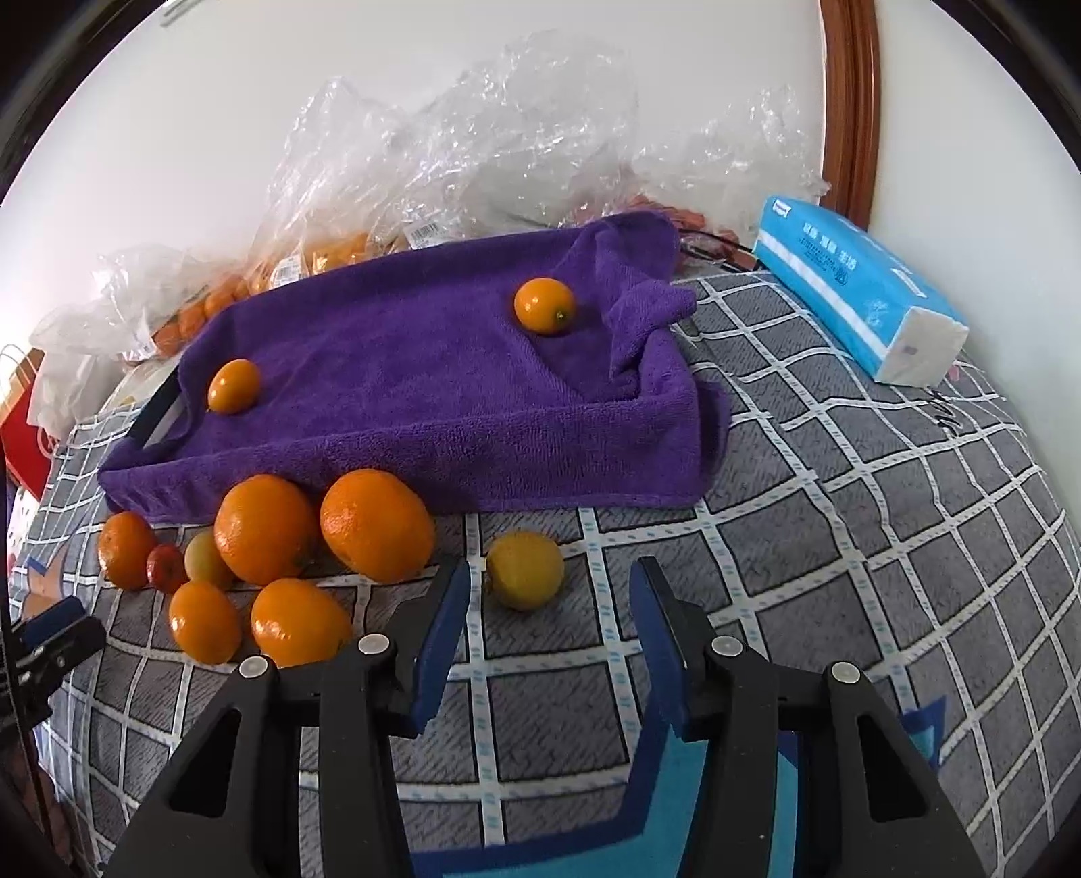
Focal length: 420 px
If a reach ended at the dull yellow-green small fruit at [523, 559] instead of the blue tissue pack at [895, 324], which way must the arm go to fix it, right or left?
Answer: right
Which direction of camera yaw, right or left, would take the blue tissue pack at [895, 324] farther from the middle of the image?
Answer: left
